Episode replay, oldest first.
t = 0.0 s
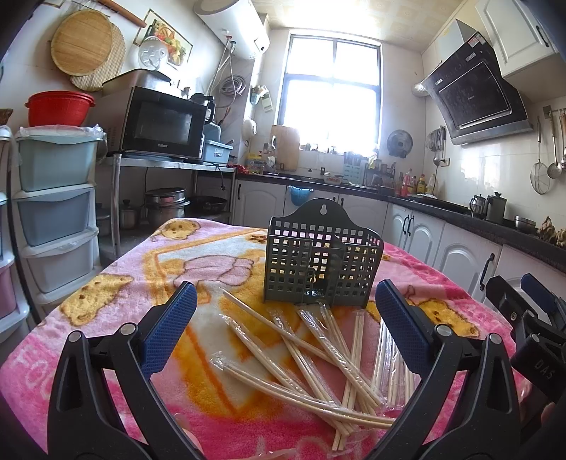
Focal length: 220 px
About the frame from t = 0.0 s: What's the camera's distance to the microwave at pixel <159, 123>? About 70.3 cm.
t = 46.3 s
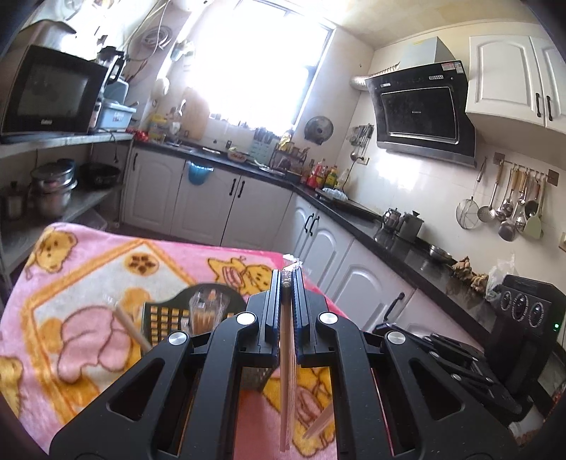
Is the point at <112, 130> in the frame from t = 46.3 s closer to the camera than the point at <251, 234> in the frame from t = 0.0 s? No.
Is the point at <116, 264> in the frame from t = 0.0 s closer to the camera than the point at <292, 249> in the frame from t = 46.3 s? Yes.
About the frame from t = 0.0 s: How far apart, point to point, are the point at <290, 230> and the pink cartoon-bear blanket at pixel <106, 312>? About 32.1 cm.
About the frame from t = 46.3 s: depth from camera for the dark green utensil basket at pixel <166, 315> About 23.3 cm.
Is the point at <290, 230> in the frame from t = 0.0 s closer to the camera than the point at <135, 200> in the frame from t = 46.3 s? Yes.
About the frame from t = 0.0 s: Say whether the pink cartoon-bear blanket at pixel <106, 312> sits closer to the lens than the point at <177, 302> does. No.
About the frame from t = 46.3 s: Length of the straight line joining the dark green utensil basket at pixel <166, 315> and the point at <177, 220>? About 140.2 cm.
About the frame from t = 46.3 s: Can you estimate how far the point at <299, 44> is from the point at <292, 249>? About 216.2 cm.
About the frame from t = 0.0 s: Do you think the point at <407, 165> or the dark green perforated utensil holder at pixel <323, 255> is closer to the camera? The dark green perforated utensil holder at pixel <323, 255>.
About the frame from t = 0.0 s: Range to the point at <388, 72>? About 183.3 cm.
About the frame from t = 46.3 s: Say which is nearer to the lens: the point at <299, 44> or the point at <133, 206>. The point at <133, 206>.
